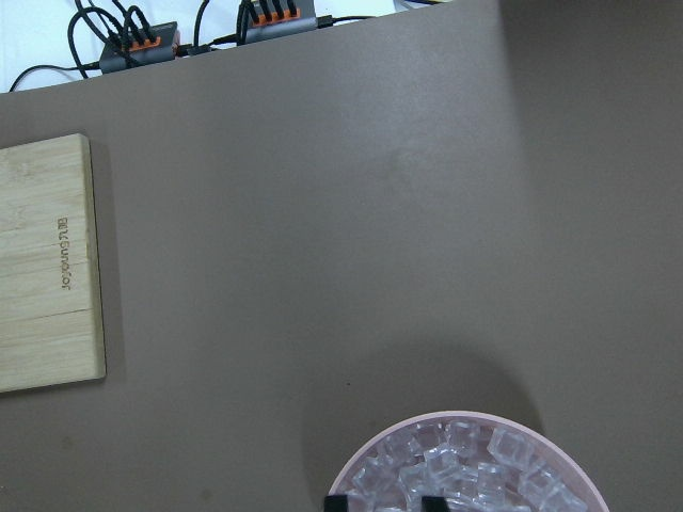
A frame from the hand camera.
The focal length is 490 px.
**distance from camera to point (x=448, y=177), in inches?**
18

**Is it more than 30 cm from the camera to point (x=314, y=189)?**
Yes.

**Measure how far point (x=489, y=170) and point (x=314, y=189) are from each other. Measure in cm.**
16

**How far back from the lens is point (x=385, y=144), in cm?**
46

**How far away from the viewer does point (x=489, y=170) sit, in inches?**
18

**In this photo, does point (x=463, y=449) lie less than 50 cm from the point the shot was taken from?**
Yes.

